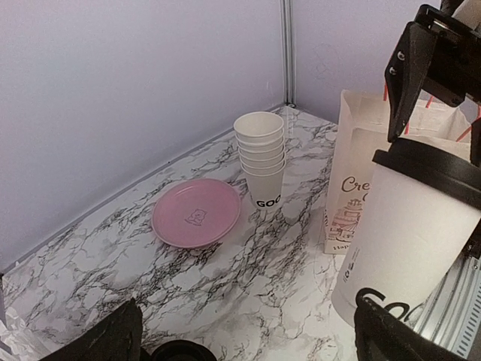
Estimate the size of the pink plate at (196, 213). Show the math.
True size ≈ 19.4 cm
Edges: (152, 213), (239, 213)
Size in pixels = 239 − 152 = 87 px
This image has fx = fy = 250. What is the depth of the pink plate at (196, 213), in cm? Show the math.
Distance from the camera = focal length × true size / size in pixels = 250 × 19.4 / 87 = 55.7 cm
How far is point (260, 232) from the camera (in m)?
0.506
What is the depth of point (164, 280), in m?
0.441
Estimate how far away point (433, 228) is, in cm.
10.6
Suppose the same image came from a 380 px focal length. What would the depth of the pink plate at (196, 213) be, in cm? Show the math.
Distance from the camera = focal length × true size / size in pixels = 380 × 19.4 / 87 = 84.7 cm
